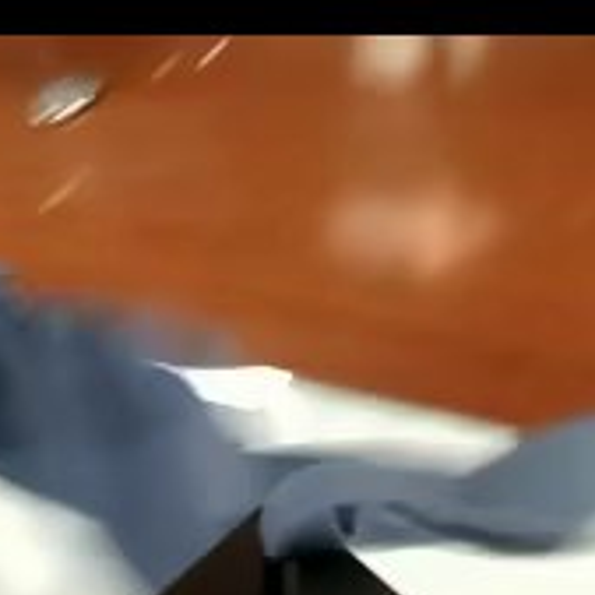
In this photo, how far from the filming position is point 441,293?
0.827 m

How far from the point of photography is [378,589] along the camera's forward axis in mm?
143

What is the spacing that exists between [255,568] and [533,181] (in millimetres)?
820

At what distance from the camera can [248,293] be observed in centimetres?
87.2

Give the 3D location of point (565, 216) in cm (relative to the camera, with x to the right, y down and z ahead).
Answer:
(27.9, -8.3, 86.7)

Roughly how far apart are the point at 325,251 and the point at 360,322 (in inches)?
4.26

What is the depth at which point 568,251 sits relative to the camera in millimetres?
834

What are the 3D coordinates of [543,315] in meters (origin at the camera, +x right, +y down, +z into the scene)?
(0.237, 0.018, 0.789)

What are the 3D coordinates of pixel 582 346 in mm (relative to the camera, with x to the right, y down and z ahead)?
(264, 46, 759)

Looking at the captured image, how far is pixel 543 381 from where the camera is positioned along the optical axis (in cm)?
74.1

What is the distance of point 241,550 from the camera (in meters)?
0.161

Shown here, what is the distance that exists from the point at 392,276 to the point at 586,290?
18.9 cm

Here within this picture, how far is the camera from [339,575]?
0.486ft

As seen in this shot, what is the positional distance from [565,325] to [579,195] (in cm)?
17.6

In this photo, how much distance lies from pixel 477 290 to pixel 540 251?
0.262 ft

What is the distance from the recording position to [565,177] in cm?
90.3

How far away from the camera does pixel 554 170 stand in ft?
2.996
